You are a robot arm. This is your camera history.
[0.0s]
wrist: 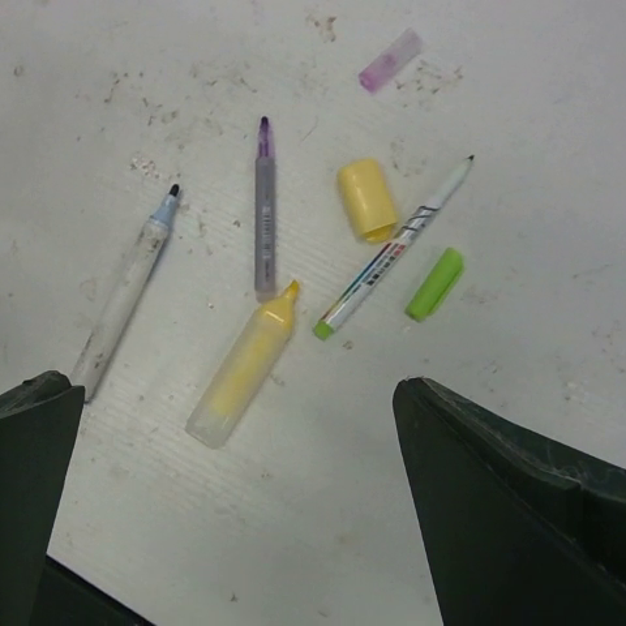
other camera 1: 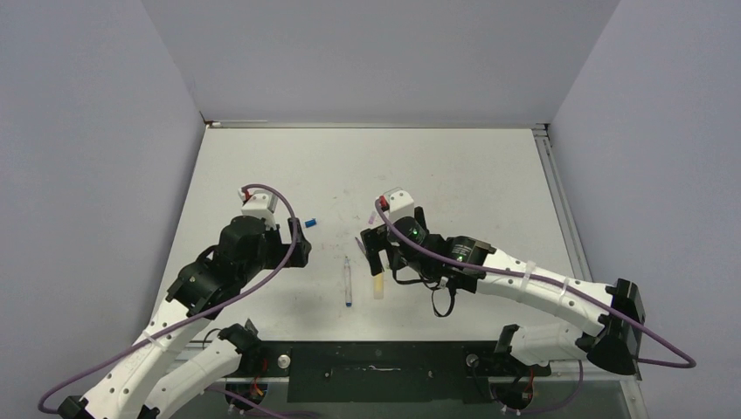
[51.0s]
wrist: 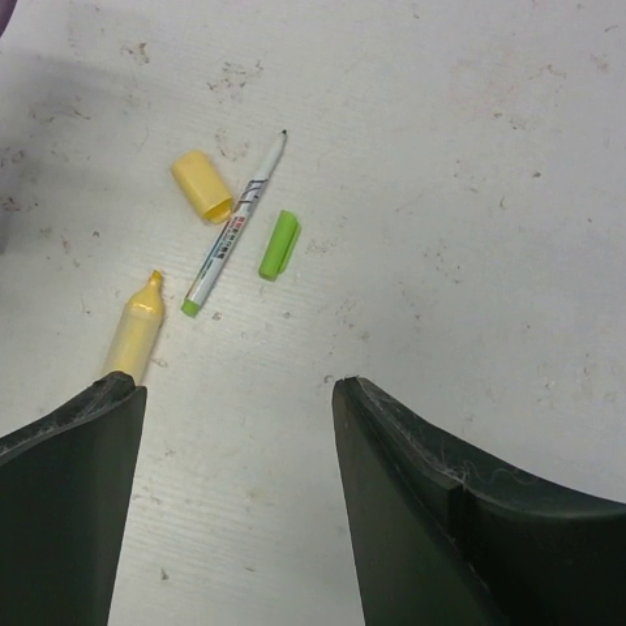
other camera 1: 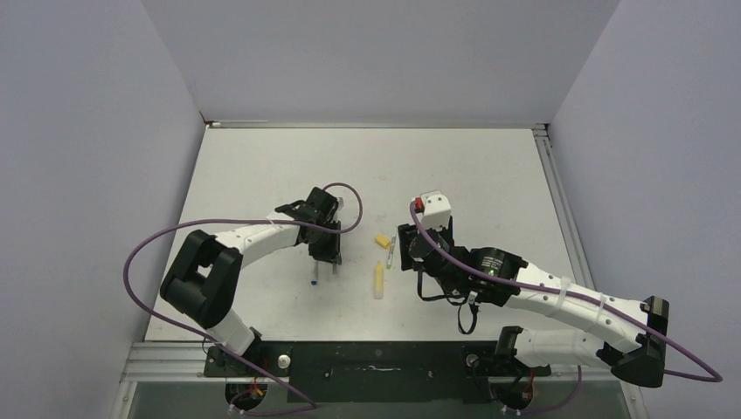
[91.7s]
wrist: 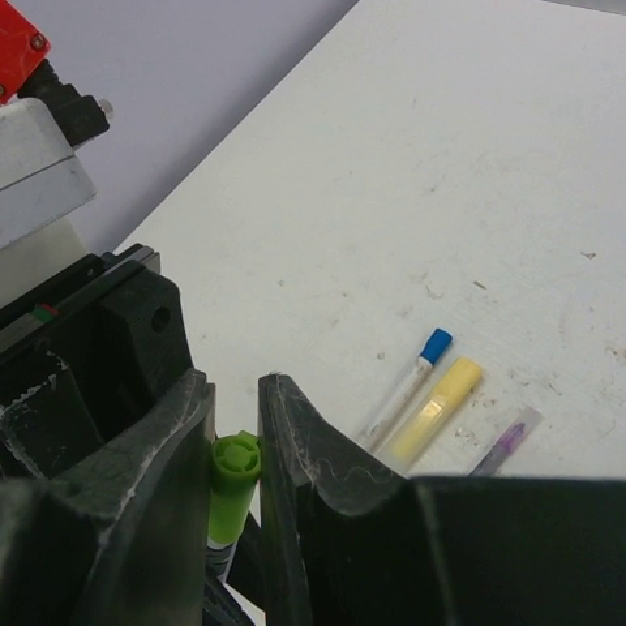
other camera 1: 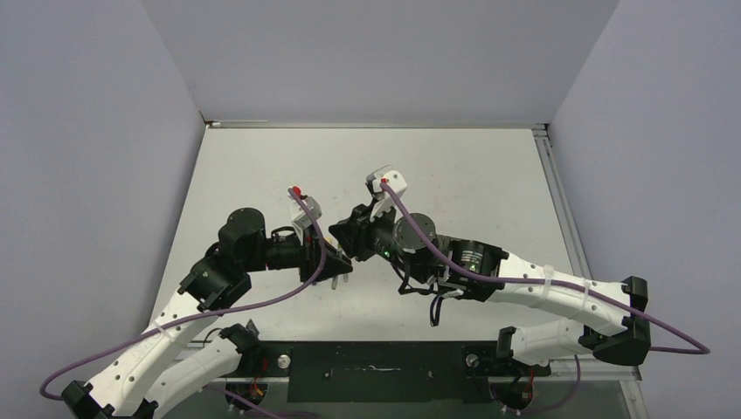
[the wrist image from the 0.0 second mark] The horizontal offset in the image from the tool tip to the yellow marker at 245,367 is 0.003 meters to the right.
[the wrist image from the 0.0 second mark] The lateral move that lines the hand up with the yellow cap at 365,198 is 0.068 meters to the right.
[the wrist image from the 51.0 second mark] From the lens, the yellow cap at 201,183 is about 0.346 meters away.
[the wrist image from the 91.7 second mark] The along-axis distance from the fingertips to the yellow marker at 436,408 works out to 0.153 meters.
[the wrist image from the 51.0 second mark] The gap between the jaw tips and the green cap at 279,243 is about 0.209 meters.
